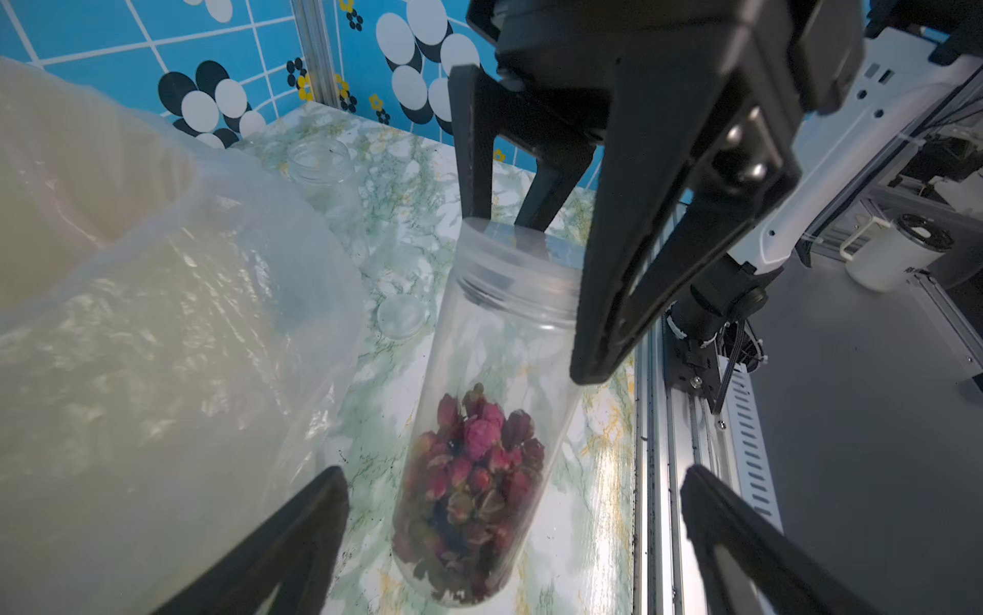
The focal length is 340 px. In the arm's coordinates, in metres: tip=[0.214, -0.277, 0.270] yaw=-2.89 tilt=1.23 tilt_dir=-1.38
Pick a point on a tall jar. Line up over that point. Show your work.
Tall jar: pixel (495, 372)
Spot straight below the gripper: (492, 516)
Gap right in the picture ≈ -0.005 m
Gap up in the picture ≈ 0.028 m
Picture right, in the arm's axes = (cos(yaw), sin(yaw)) = (cos(-2.89), sin(-2.89)) = (-0.969, -0.249)
Picture up, in the arm's axes = (-sin(yaw), cos(yaw)) = (0.249, -0.969)
Move = gap right × picture right + gap up × picture up = -0.005 × (-0.969, -0.249) + 0.028 × (0.249, -0.969) = (0.012, -0.026) m
Target = tip + move = (0.214, -0.277) + (0.012, -0.026) = (0.226, -0.303) m
Length of the move = √(0.012² + (-0.026)²) = 0.029 m
Lined up already (within 0.02 m)? 0.029 ≥ 0.02, so no
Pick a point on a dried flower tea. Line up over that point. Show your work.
Dried flower tea: pixel (473, 480)
Spot straight below the gripper: (492, 516)
Gap right in the picture ≈ -0.008 m
Gap up in the picture ≈ 0.008 m
Picture right, in the arm's axes = (cos(yaw), sin(yaw)) = (cos(-2.89), sin(-2.89)) = (-0.969, -0.249)
Picture up, in the arm's axes = (-sin(yaw), cos(yaw)) = (0.249, -0.969)
Move = gap right × picture right + gap up × picture up = -0.008 × (-0.969, -0.249) + 0.008 × (0.249, -0.969) = (0.010, -0.006) m
Target = tip + move = (0.214, -0.277) + (0.010, -0.006) = (0.224, -0.283) m
Length of the move = √(0.010² + (-0.006)²) = 0.012 m
Lined up already (within 0.02 m)? 0.012 < 0.02, so yes
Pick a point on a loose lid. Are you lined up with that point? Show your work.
Loose lid: pixel (401, 317)
Spot straight below the gripper: (492, 516)
Gap right in the picture ≈ -0.097 m
Gap up in the picture ≈ 0.247 m
Picture right, in the arm's axes = (cos(yaw), sin(yaw)) = (cos(-2.89), sin(-2.89)) = (-0.969, -0.249)
Picture up, in the arm's axes = (-sin(yaw), cos(yaw)) = (0.249, -0.969)
Move = gap right × picture right + gap up × picture up = -0.097 × (-0.969, -0.249) + 0.247 × (0.249, -0.969) = (0.155, -0.215) m
Target = tip + move = (0.214, -0.277) + (0.155, -0.215) = (0.369, -0.492) m
Length of the move = √(0.155² + (-0.215)²) = 0.265 m
Lined up (within 0.02 m)? 0.265 ≥ 0.02, so no
